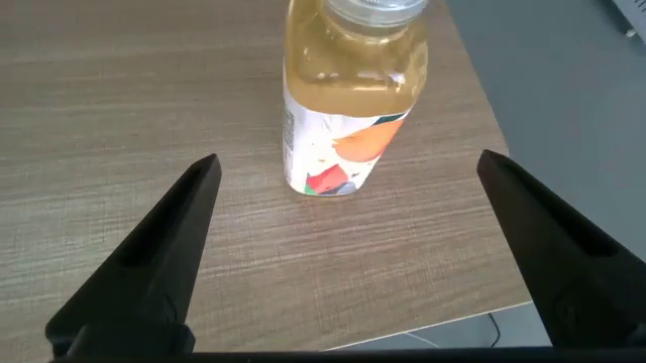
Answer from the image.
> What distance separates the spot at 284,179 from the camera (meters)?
I'd say 0.266 meters.
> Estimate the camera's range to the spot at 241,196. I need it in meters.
Close to 0.256 meters.
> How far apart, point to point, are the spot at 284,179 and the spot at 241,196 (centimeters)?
Roughly 3.6 centimeters.
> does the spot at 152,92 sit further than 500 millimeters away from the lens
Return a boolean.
False
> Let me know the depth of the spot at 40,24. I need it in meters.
Roughly 0.293 meters from the viewpoint.
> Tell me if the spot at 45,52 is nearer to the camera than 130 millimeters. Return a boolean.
False
